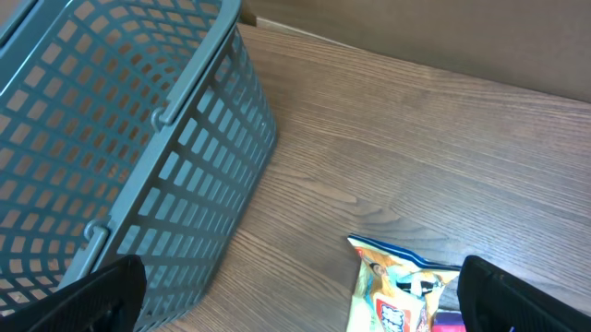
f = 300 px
Operator: How far above or below the gripper's pointing line does the yellow bag at pixel (403, 281) sit in the in-hand camera? No need to be exact.
Robot: down: 193 mm
Operator: Does the yellow bag at pixel (403, 281) appear on the left or right relative to the tool tip?
Robot: right
Operator: Give the along-axis distance from the fingertip plane to the yellow bag at pixel (403, 281). No need to be exact.
Robot: roughly 175 mm
